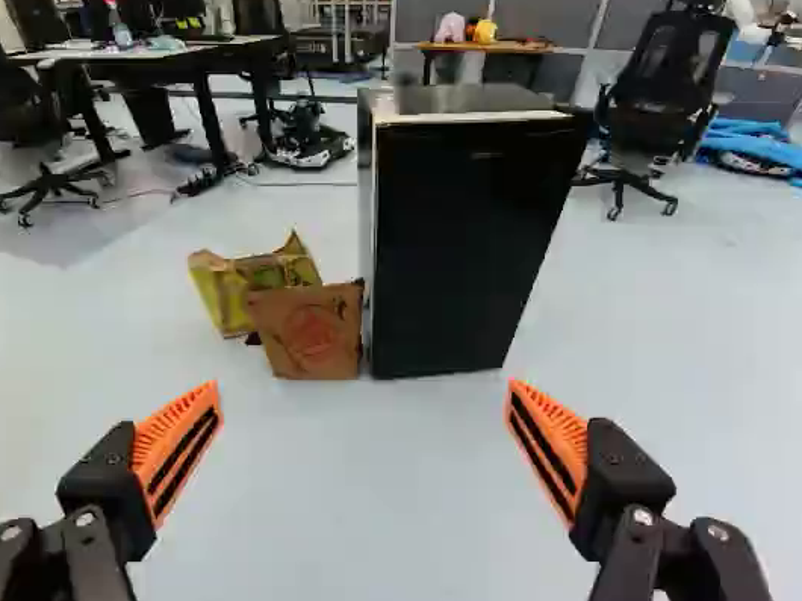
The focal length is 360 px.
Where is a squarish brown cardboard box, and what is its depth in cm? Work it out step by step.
Location: (312, 332)
Edge pixels: (261, 338), (360, 329)
Size in the image = sqrt((360 - 261)^2 + (338 - 329)^2) = 99 px
Actual size: about 31.8 cm
Depth = focal length * actual size / size in the image = 360 * 31.8 / 99 = 115.6 cm
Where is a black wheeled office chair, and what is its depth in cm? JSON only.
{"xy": [5, 91], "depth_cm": 178.7}
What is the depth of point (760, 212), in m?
2.155
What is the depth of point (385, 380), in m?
1.210
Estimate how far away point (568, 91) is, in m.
3.124
